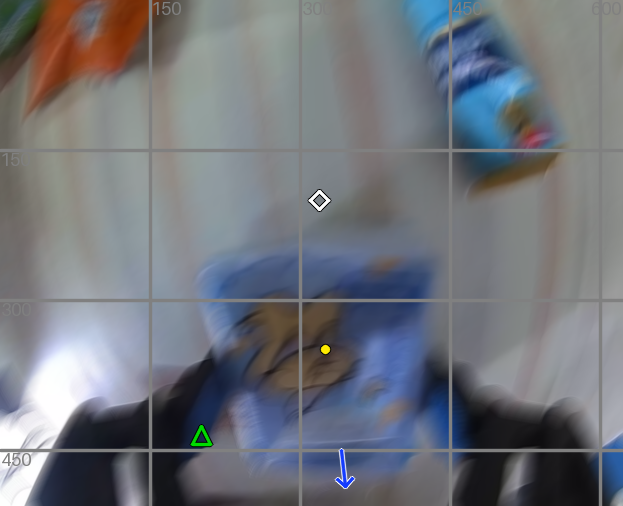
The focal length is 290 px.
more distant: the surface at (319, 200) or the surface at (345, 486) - the surface at (345, 486)
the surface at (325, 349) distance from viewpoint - 8 cm
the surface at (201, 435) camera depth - 7 cm
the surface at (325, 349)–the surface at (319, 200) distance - 6 cm
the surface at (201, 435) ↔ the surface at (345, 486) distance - 17 cm
